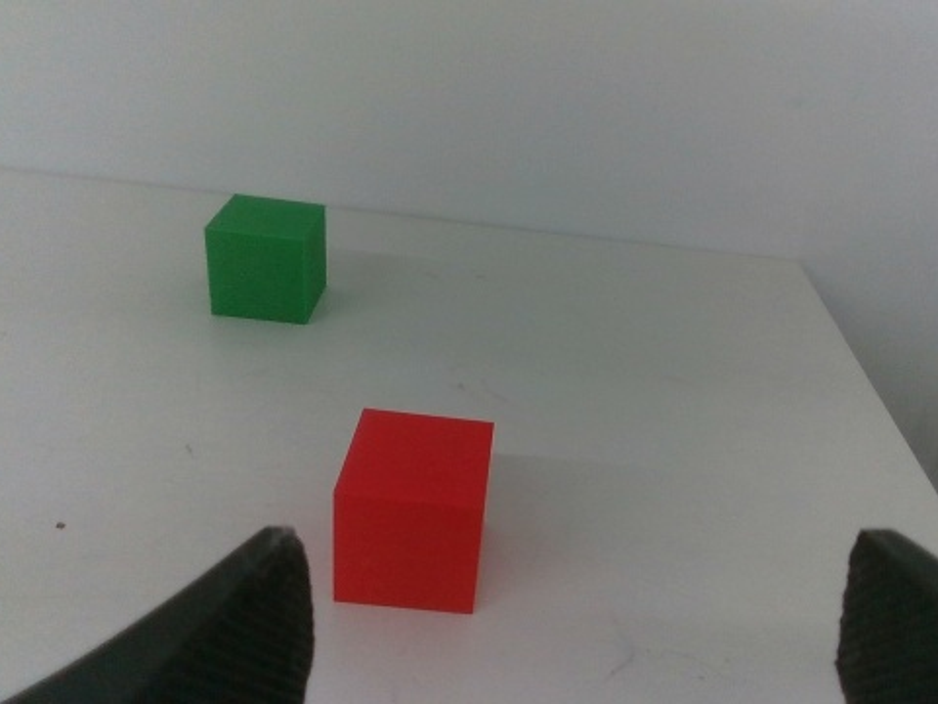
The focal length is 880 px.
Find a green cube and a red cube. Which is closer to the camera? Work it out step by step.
Green cube: pixel (266, 255), depth ~ 47.2 cm
Red cube: pixel (415, 511), depth ~ 29.8 cm
Compare the depths: 29.8 < 47.2
Closer: red cube
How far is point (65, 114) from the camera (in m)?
0.611
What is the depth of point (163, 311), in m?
0.481
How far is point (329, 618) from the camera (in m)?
0.312
